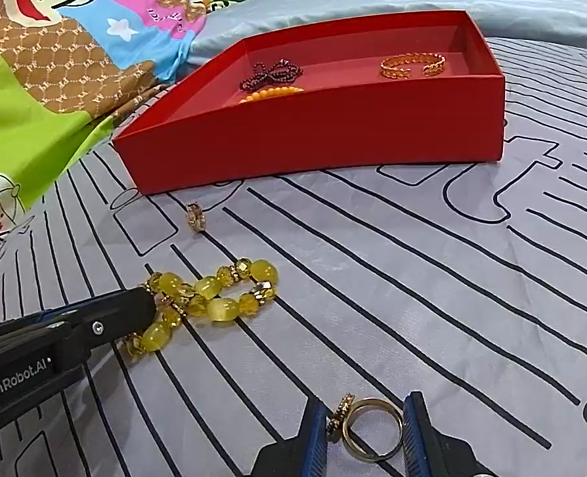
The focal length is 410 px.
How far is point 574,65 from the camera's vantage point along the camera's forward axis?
30.8 centimetres

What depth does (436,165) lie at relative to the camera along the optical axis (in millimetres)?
213

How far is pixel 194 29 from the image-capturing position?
670 mm

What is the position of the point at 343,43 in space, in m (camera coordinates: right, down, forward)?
(0.043, -0.209, 0.397)

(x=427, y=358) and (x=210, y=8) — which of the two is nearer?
(x=427, y=358)

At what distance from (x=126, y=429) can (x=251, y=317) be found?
71 millimetres

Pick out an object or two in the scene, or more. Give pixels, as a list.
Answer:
- yellow bead bracelet [207, 296]

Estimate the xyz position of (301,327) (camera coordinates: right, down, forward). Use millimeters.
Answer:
(3, 34, 156)

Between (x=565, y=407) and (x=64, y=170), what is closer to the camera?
(x=565, y=407)

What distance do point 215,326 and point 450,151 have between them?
0.488 ft

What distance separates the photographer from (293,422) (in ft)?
0.414

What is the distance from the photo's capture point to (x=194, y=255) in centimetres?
21.3

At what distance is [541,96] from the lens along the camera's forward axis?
257 mm

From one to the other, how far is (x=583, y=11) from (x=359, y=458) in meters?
0.641

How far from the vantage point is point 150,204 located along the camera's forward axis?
274 millimetres

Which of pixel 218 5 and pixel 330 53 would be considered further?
pixel 218 5

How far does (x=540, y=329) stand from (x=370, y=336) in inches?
2.48

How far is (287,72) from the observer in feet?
1.288
